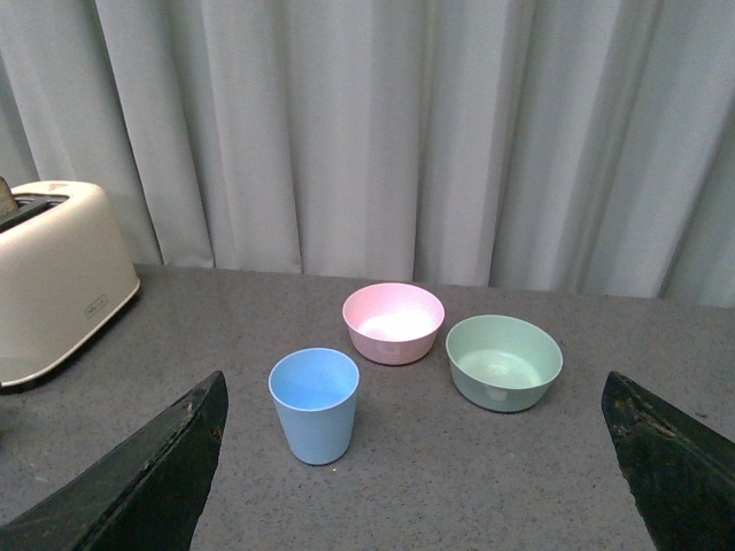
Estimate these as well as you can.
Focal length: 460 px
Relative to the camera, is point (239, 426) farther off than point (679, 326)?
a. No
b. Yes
a
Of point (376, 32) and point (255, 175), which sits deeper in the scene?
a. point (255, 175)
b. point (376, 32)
a
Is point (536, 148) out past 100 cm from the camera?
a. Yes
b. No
b
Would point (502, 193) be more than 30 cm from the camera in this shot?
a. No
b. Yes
b
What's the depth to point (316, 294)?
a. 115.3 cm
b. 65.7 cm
b
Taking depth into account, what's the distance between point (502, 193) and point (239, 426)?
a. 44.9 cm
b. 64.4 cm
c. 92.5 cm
a
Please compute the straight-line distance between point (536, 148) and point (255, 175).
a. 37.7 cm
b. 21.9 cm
a
